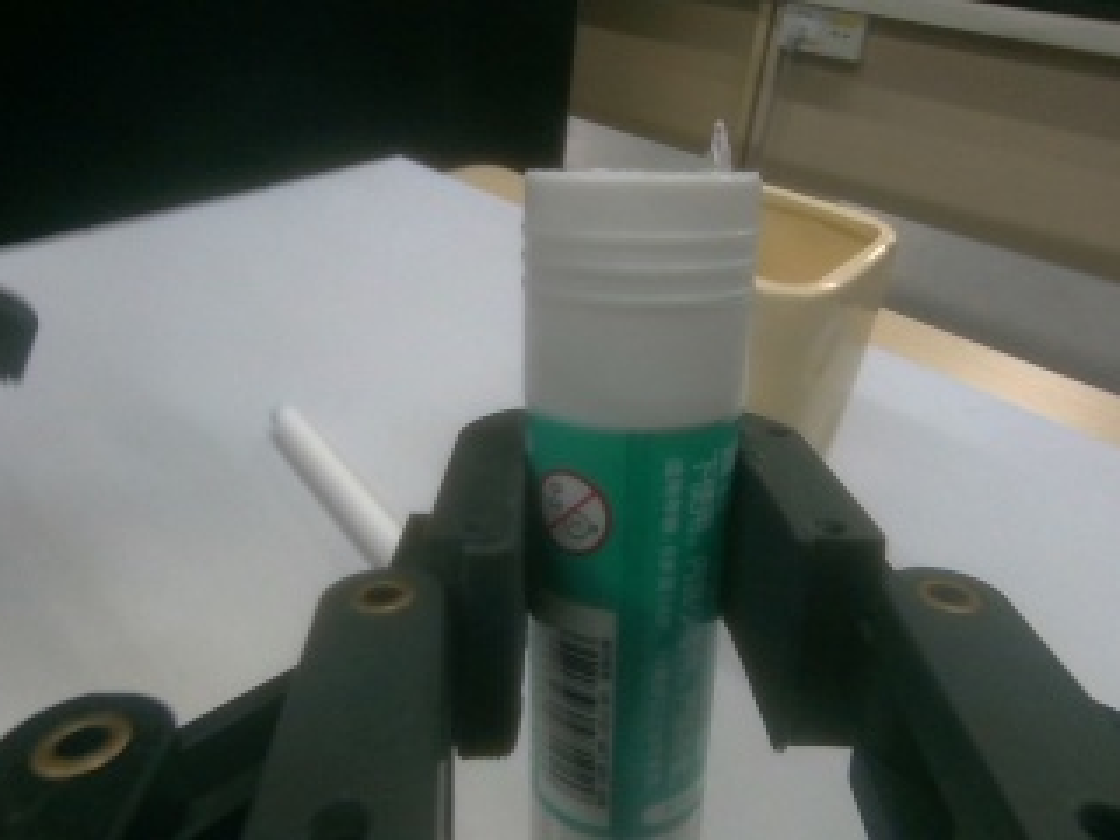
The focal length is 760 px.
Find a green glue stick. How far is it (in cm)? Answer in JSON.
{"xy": [642, 236], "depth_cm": 7.6}
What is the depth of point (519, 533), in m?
0.076
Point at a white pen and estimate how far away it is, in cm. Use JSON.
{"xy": [327, 474], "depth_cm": 29.0}
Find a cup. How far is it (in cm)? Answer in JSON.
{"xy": [806, 260], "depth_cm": 27.8}
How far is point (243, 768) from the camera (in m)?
0.066
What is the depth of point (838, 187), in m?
1.607
